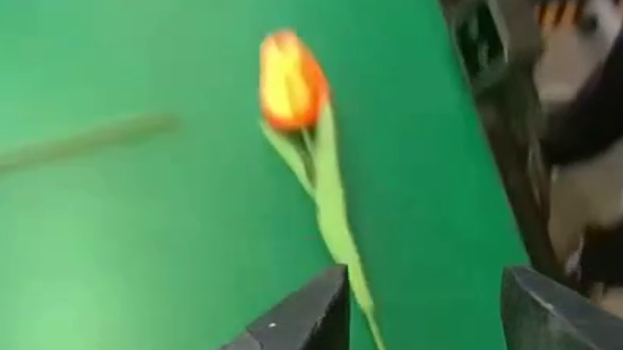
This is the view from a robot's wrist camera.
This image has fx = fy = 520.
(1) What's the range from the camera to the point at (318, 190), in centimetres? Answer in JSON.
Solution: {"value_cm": 26.7}
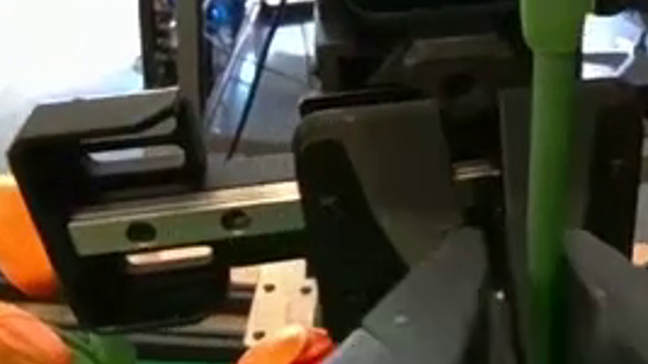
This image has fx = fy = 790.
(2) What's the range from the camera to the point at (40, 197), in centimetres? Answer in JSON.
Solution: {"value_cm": 17.2}
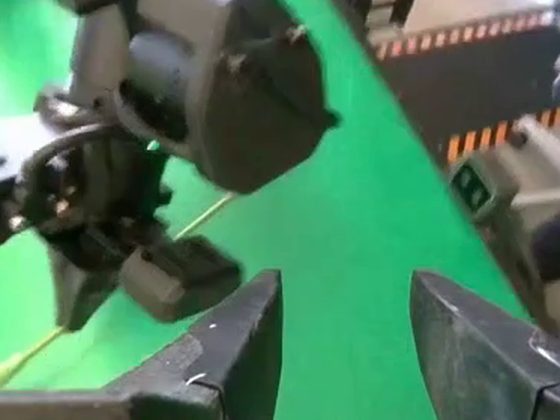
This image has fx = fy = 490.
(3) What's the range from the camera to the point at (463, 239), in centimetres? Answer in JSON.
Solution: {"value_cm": 41.1}
